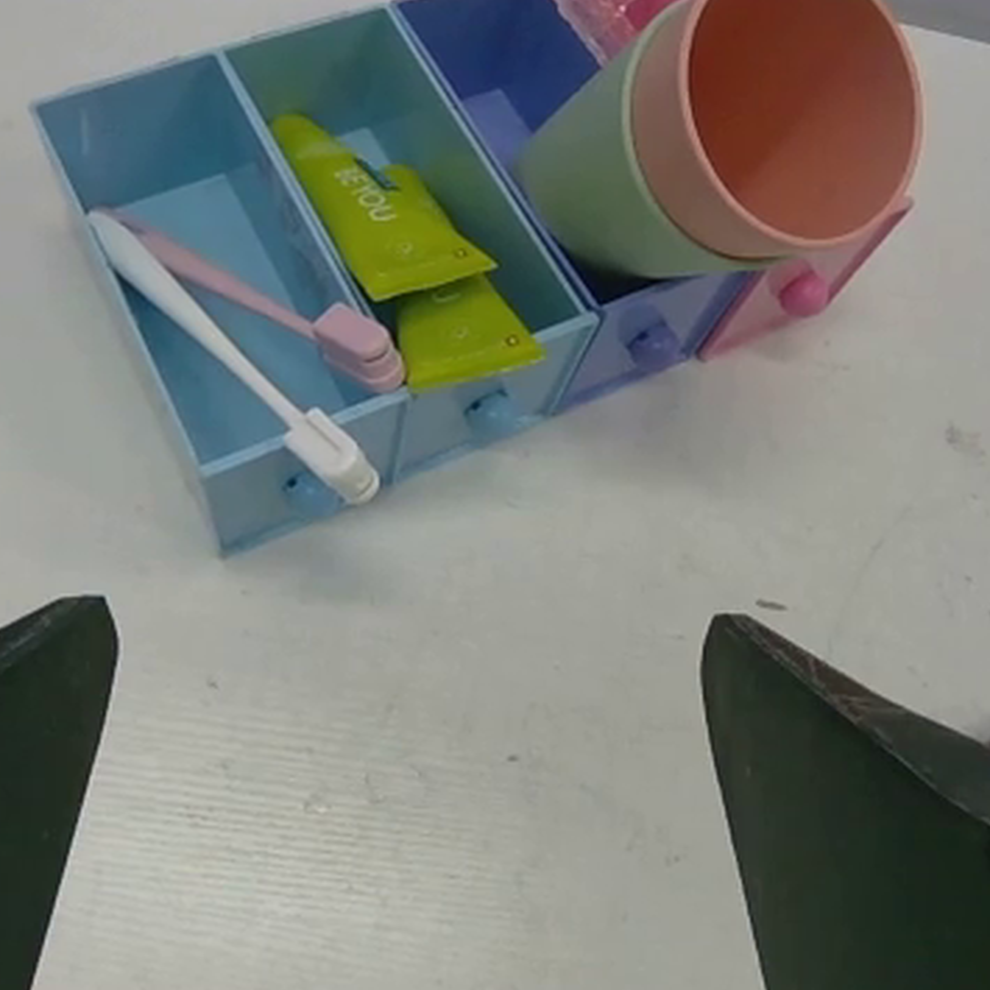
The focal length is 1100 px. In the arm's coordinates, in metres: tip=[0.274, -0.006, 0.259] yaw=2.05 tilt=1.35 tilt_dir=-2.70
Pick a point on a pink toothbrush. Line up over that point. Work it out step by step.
Pink toothbrush: at (355, 347)
Spot straight below the gripper: (314, 879)
Gap right in the picture ≈ -0.002 m
Gap up in the picture ≈ 0.149 m
Picture right, in the arm's axes = (cos(yaw), sin(yaw)) = (cos(2.05), sin(2.05)) = (-0.461, 0.887)
Picture up, in the arm's axes = (-sin(yaw), cos(yaw)) = (-0.887, -0.461)
Move = gap right × picture right + gap up × picture up = -0.002 × (-0.461, 0.887) + 0.149 × (-0.887, -0.461) = (-0.131, -0.070) m
Goal = tip + move = (0.274, -0.006) + (-0.131, -0.070) = (0.143, -0.076) m
Length of the move = √((-0.131)² + (-0.070)²) = 0.149 m
Lined up already (within 0.02 m)? 0.149 ≥ 0.02, so no
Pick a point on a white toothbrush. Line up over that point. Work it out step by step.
White toothbrush: at (319, 444)
Spot straight below the gripper: (314, 879)
Gap right in the picture ≈ -0.011 m
Gap up in the picture ≈ 0.114 m
Picture right, in the arm's axes = (cos(yaw), sin(yaw)) = (cos(2.05), sin(2.05)) = (-0.461, 0.887)
Picture up, in the arm's axes = (-sin(yaw), cos(yaw)) = (-0.887, -0.461)
Move = gap right × picture right + gap up × picture up = -0.011 × (-0.461, 0.887) + 0.114 × (-0.887, -0.461) = (-0.096, -0.062) m
Goal = tip + move = (0.274, -0.006) + (-0.096, -0.062) = (0.178, -0.068) m
Length of the move = √((-0.096)² + (-0.062)²) = 0.114 m
Lined up already (within 0.02 m)? 0.114 ≥ 0.02, so no
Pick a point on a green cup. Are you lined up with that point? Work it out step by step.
Green cup: at (578, 171)
Spot straight below the gripper: (314, 879)
Gap right in the picture ≈ 0.068 m
Gap up in the picture ≈ 0.214 m
Picture right, in the arm's axes = (cos(yaw), sin(yaw)) = (cos(2.05), sin(2.05)) = (-0.461, 0.887)
Picture up, in the arm's axes = (-sin(yaw), cos(yaw)) = (-0.887, -0.461)
Move = gap right × picture right + gap up × picture up = 0.068 × (-0.461, 0.887) + 0.214 × (-0.887, -0.461) = (-0.221, -0.038) m
Goal = tip + move = (0.274, -0.006) + (-0.221, -0.038) = (0.053, -0.044) m
Length of the move = √((-0.221)² + (-0.038)²) = 0.224 m
Lined up (within 0.02 m)? 0.224 ≥ 0.02, so no
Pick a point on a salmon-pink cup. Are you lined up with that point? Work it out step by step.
Salmon-pink cup: at (776, 104)
Spot straight below the gripper: (314, 879)
Gap right in the picture ≈ 0.133 m
Gap up in the picture ≈ 0.237 m
Picture right, in the arm's axes = (cos(yaw), sin(yaw)) = (cos(2.05), sin(2.05)) = (-0.461, 0.887)
Picture up, in the arm's axes = (-sin(yaw), cos(yaw)) = (-0.887, -0.461)
Move = gap right × picture right + gap up × picture up = 0.133 × (-0.461, 0.887) + 0.237 × (-0.887, -0.461) = (-0.272, 0.009) m
Goal = tip + move = (0.274, -0.006) + (-0.272, 0.009) = (0.002, 0.003) m
Length of the move = √((-0.272)² + 0.009²) = 0.272 m
Lined up (within 0.02 m)? 0.272 ≥ 0.02, so no
